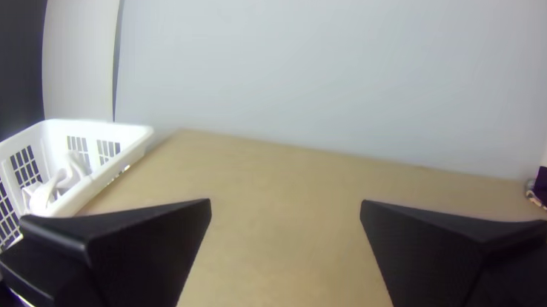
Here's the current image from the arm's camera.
From the lens, the point at (247,219) is about 30.7 centimetres away.
The estimated distance from the point at (383,241) to the point at (93,198) is 34.0 centimetres.
Relative to the camera, the point at (339,40) sits at a depth of 63.9 centimetres.
Measured in 3D, the distance from the point at (332,149) to the point at (339,40) is 32.8 centimetres.
